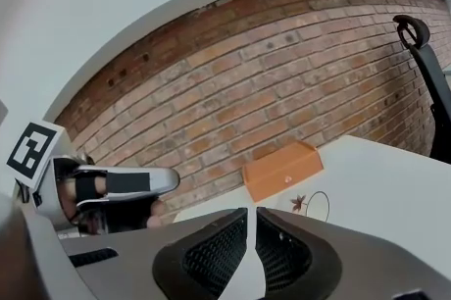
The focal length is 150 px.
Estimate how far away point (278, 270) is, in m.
0.070
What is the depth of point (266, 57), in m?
0.508
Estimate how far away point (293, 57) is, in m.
0.514
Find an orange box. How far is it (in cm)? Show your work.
Pixel: (269, 175)
Endpoints: (246, 185), (317, 153)
Size in the image = √((317 − 246)² + (185 − 153)²) = 78 px
Real size ≈ 23.4 cm
Depth = focal length × real size / size in the image = 150 × 23.4 / 78 = 45.0 cm
